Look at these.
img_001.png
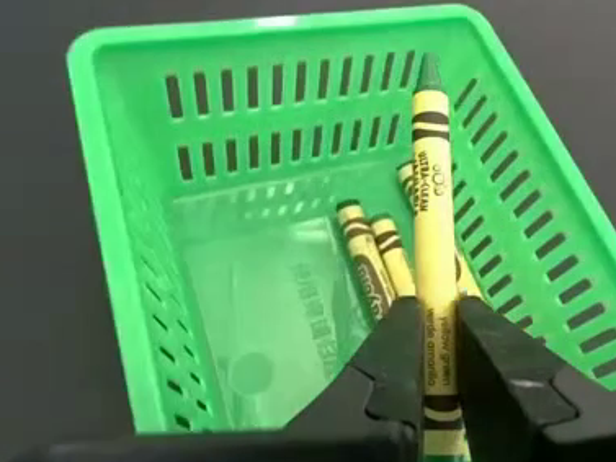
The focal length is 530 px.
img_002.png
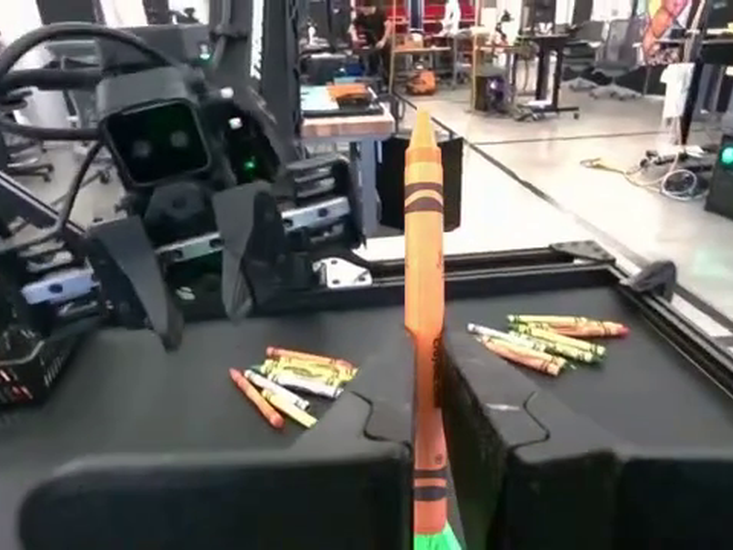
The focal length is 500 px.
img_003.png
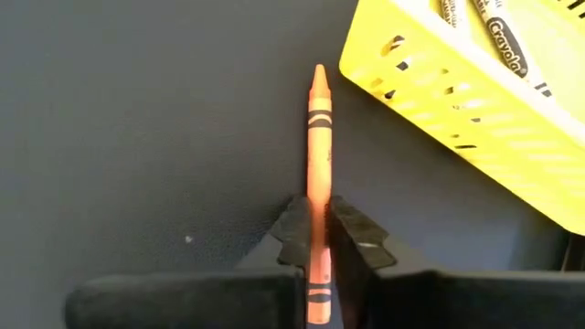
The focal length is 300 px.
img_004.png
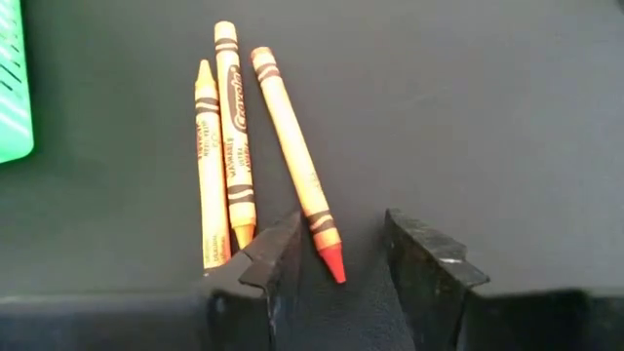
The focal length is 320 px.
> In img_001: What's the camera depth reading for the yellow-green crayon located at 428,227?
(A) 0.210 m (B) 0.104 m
B
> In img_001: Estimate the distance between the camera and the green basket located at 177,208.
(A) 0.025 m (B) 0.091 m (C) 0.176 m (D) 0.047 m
C
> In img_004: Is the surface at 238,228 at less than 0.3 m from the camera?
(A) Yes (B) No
A
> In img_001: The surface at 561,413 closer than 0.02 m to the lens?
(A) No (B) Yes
A
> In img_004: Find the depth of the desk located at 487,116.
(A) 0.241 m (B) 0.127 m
B
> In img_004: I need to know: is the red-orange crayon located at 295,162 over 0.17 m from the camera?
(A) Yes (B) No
B
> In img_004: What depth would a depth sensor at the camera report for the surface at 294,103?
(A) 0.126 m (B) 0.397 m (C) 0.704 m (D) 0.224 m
A
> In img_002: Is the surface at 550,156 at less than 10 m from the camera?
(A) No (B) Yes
B
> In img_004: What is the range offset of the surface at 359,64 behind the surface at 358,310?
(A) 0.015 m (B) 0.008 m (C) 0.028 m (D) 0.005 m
C
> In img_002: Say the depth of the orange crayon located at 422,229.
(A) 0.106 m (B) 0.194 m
A
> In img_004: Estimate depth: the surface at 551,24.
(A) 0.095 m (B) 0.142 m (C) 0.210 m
B
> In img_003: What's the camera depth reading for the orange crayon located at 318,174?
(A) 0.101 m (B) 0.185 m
A
